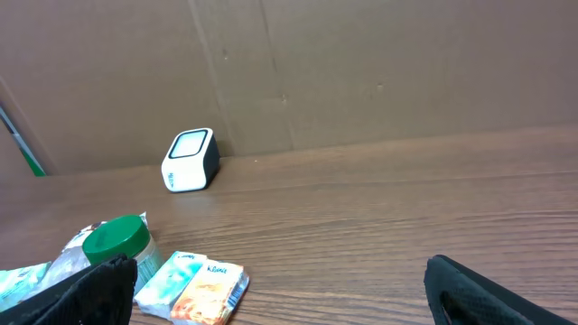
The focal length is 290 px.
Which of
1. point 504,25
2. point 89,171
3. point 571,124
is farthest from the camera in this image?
point 89,171

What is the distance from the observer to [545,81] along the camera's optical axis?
49.0 centimetres

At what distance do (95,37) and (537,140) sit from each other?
2.907ft

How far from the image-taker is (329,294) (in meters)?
0.298

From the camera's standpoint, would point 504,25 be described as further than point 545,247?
Yes

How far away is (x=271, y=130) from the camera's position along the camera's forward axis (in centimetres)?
64.8

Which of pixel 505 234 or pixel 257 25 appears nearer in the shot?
pixel 505 234

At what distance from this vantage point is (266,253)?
14.74 inches

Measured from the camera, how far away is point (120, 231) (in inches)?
13.11

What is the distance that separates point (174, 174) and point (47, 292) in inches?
20.52

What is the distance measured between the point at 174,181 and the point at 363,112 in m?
0.395

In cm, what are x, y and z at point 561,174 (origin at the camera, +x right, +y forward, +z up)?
(36.8, 38.8, -1.8)

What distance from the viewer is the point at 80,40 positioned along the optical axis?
0.656 m

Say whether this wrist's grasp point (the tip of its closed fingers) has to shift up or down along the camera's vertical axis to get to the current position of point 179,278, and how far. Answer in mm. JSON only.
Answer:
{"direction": "down", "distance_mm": 96}

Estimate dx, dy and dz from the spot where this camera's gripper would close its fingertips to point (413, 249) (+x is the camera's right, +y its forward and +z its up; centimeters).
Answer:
(14.3, 23.4, -6.5)

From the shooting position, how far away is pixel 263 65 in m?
0.586

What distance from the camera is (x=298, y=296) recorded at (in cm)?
30.5

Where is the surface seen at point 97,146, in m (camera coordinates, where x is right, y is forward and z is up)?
(-0.519, 0.796, 0.039)

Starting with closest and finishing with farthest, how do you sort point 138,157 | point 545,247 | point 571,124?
1. point 545,247
2. point 571,124
3. point 138,157

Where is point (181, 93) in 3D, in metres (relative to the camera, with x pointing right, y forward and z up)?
(-0.237, 0.658, 0.152)

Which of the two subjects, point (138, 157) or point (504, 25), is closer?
point (504, 25)

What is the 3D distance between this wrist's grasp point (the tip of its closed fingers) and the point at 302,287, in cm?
24.3

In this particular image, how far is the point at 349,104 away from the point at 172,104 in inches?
15.85

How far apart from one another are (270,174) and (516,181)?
0.386m

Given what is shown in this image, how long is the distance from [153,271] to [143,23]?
1.672 ft

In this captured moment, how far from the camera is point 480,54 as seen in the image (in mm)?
493

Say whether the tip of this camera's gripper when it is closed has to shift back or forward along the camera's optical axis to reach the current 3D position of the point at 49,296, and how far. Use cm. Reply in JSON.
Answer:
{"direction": "back", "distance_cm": 3.1}
